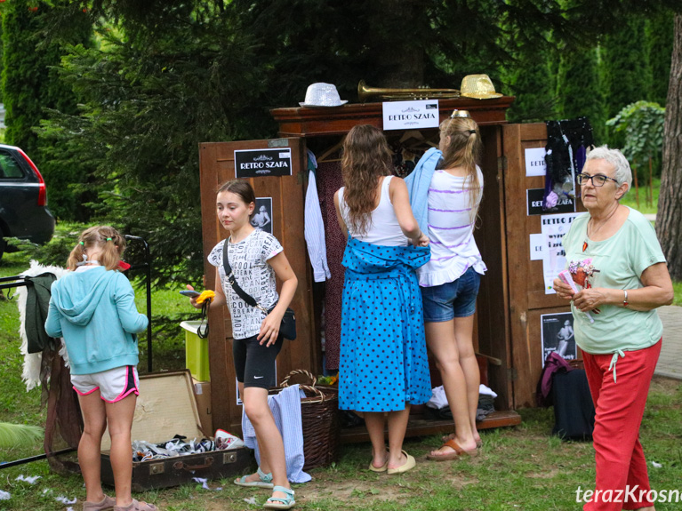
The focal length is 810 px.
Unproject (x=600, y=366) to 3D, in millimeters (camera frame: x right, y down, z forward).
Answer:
(1121, 480, 3499)

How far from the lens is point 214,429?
5.11 meters

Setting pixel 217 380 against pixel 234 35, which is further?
pixel 234 35

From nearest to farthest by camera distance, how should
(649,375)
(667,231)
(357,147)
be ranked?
(649,375) < (357,147) < (667,231)

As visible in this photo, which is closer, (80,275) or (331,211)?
(80,275)

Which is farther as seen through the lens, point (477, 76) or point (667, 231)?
point (667, 231)

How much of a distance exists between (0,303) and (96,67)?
15.1 ft

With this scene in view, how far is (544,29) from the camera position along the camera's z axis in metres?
6.56

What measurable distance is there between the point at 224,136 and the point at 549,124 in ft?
7.51

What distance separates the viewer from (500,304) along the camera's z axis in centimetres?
556

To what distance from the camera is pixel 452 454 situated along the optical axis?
4.85 m

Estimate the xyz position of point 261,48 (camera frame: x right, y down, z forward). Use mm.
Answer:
(-629, -1648, 6445)

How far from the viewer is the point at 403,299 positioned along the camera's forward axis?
4.65 meters

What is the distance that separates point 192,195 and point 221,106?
0.77 metres

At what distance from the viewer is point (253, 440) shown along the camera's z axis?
15.3 ft

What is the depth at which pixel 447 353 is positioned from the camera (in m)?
4.87

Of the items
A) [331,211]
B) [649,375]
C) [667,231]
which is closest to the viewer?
[649,375]

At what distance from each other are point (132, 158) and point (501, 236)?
2854mm

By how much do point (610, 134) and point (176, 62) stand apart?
21.1 meters

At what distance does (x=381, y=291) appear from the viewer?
4633 mm

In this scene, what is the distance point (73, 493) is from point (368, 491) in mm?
1618

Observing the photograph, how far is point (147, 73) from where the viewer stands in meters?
6.13

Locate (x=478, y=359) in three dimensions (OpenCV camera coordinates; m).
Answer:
(0.98, 0.74, 5.76)
